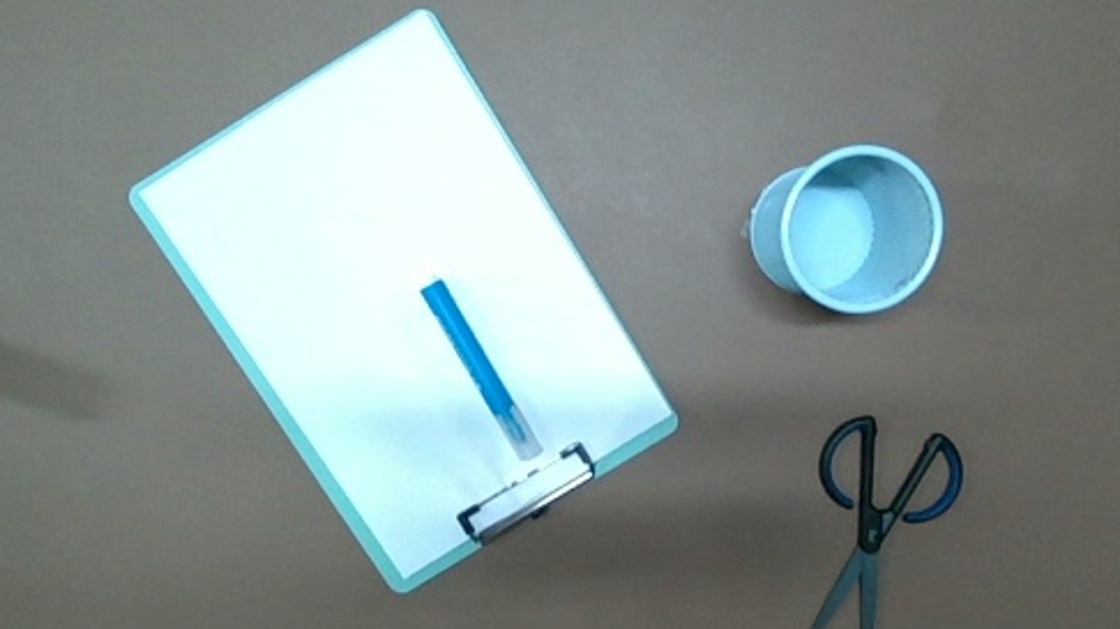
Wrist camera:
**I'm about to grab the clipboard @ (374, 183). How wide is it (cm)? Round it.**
22

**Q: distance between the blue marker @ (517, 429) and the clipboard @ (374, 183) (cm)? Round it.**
18

